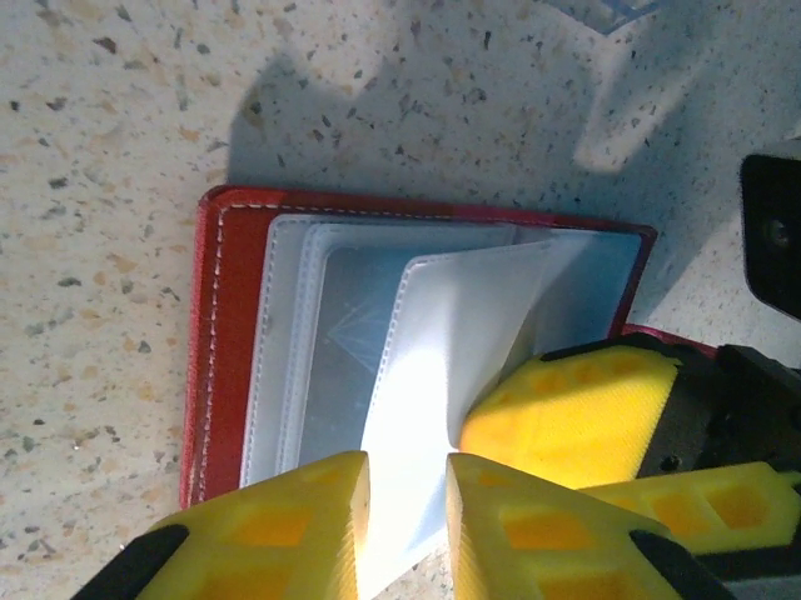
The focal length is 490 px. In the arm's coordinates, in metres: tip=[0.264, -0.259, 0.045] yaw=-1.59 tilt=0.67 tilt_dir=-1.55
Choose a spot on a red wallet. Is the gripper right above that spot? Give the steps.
Red wallet: at (210, 350)
Going straight down, the gripper lands at: (338, 411)
Offset right in the image ≈ -0.024 m
Offset up in the image ≈ 0.025 m
Image right, in the arm's axes = (cos(yaw), sin(yaw)) = (cos(-1.59), sin(-1.59)) = (-0.019, -1.000)
Image up, in the arm's axes = (-sin(yaw), cos(yaw)) = (1.000, -0.019)
Move = offset right × image right + offset up × image up = -0.024 × (-0.019, -1.000) + 0.025 × (1.000, -0.019) = (0.025, 0.024) m
Target = tip + move = (0.264, -0.259) + (0.025, 0.024) = (0.289, -0.235) m
Distance to move = √(0.025² + 0.024²) = 0.035 m
Lined up (within 0.02 m)? 0.035 ≥ 0.02, so no
